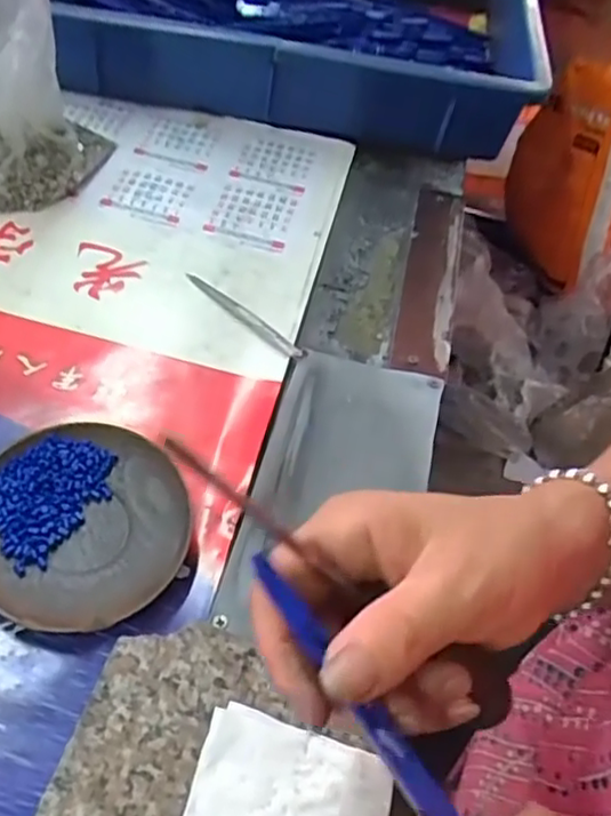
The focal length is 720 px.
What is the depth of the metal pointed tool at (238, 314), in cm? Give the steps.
Edge pixels: (188, 272), (299, 358)
Actual size across the view ≈ 9.4 cm
Apparent size = √((299 - 188)² + (358 - 272)²) = 140 px
Depth = focal length · actual size / apparent size = 720 · 9.4 / 140 = 48.3 cm
